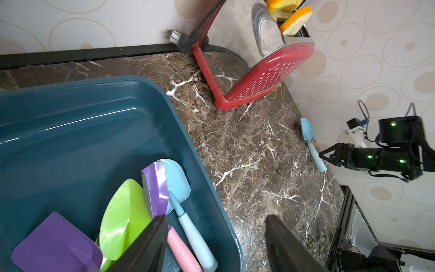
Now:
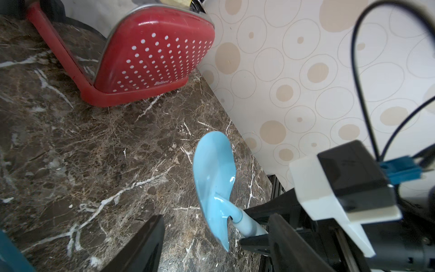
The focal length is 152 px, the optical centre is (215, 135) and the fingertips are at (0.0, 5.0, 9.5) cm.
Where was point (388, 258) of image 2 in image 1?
out of view
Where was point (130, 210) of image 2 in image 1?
[238, 183]
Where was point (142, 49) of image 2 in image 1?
[266, 74]
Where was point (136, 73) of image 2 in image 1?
[253, 88]
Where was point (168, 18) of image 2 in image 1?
[289, 51]
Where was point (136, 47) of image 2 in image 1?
[264, 73]
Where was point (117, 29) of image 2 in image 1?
[257, 64]
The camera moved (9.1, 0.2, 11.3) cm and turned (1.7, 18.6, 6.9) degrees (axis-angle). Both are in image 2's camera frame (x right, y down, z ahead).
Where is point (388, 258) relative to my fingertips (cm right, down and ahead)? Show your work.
Same point in image 1: out of view, so can't triangulate
Depth ~ 12.4 cm
Right of the camera ~ 14.2 cm
Down from the camera ~ 9.4 cm
From the fingertips = (right, down, depth) - fingertips = (14.2, 9.4, 12.4) - (0.0, 5.0, 9.5) = (14.2, 4.4, 2.9) cm
Is that point where the fingertips would close? no
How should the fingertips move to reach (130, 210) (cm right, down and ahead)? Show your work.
Same point in image 1: (238, 183)
Lens distortion: small
Corrected for the turn = (238, 183) rotated by (-1.7, -18.6, -6.9) degrees = (194, 188)
Disparity in x = 194 - 130 = 64 px
Pixels from centre = 194 - 215 = -21 px
Depth = (focal length * move right - pixels from centre * move ahead) / disparity = (152 * 9.1 - (-21) * 11.3) / 64 = (1383.2 - (-237.3)) / 64 = 1620.5 / 64 = 25.3 cm
Right of the camera ~ -14.2 cm
Down from the camera ~ 11.6 cm
From the fingertips = (right, down, depth) - fingertips = (-14.2, 11.6, 25.3) - (0.0, 5.0, 9.5) = (-14.2, 6.6, 15.8) cm
Is that point where the fingertips would close? no
